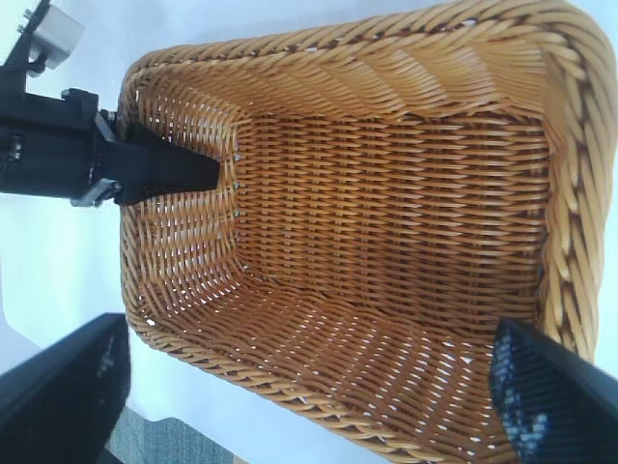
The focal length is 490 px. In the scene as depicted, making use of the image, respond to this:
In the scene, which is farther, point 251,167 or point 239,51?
point 251,167

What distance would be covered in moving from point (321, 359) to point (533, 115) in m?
0.171

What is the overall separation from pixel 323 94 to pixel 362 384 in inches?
6.28

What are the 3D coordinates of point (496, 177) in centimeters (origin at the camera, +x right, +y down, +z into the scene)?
(9.8, -2.3, 26.3)

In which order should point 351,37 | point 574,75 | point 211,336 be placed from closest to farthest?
point 574,75 < point 351,37 < point 211,336

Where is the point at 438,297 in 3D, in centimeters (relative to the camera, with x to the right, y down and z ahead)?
(7.3, 4.4, 28.7)

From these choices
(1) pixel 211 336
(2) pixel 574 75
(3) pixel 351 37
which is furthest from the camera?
(1) pixel 211 336

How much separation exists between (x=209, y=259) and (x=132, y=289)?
62 mm

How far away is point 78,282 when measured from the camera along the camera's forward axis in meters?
0.528

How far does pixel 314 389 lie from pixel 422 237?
0.105 m

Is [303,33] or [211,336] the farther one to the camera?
[211,336]

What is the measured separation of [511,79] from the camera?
21.6 centimetres

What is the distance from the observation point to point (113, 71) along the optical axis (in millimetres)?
460

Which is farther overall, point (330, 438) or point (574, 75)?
point (330, 438)

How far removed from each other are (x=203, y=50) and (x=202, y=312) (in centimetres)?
17.1

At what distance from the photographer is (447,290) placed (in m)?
0.283

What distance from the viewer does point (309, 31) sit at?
23.3cm

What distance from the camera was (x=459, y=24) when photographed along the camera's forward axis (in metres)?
0.187

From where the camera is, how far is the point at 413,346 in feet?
0.931

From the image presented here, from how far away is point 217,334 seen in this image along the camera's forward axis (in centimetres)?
31.5

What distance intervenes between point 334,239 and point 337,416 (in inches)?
4.77

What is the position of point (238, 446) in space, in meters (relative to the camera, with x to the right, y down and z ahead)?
(-0.060, 0.183, 0.407)

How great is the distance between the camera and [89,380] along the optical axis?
0.100m
